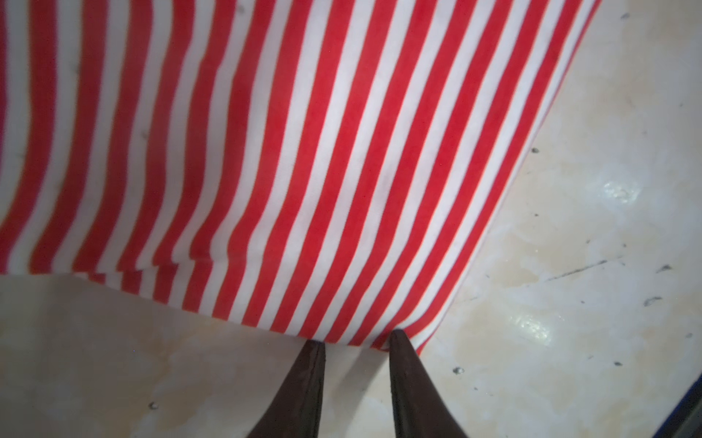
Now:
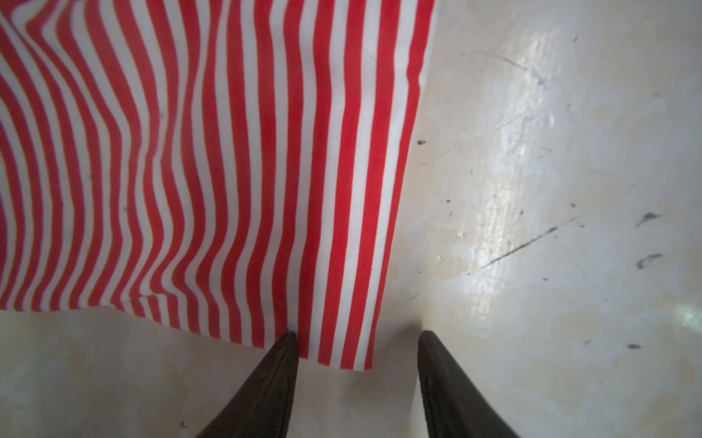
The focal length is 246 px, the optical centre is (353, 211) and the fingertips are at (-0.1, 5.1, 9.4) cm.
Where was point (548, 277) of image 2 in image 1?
[585, 301]
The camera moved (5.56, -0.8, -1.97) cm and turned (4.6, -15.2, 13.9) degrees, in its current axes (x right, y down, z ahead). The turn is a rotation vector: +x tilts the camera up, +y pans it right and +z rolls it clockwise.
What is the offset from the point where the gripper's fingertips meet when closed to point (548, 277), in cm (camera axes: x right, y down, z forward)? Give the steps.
In image 1: (585, 301)
Lens distortion: small
Corrected for the turn = (585, 301) rotated by (-4.6, 15.2, -13.9) degrees = (796, 271)
Parallax in x = 796 − 548 = 248 px
Pixels from centre = 796 − 353 = 443 px
Depth = (focal length × move right − pixels from centre × move ahead) ÷ parallax = (246 × 5.56 − 443 × (-1.97)) ÷ 248 = (1367.76 − (-872.71)) ÷ 248 = 2240.47 ÷ 248 = 9.0 cm
Right of the camera = (x − centre x) × depth ÷ focal length = (548 − 353) × 9.0 ÷ 246 = 7.1 cm
Down from the camera = (y − centre y) × depth ÷ focal length = (277 − 211) × 9.0 ÷ 246 = 2.4 cm
From the fingertips = (right, down, depth) − fingertips = (7.1, 2.4, 9.0) − (-0.1, 5.1, 9.4) = (7.2, -2.7, -0.4) cm
Between the fingers? no
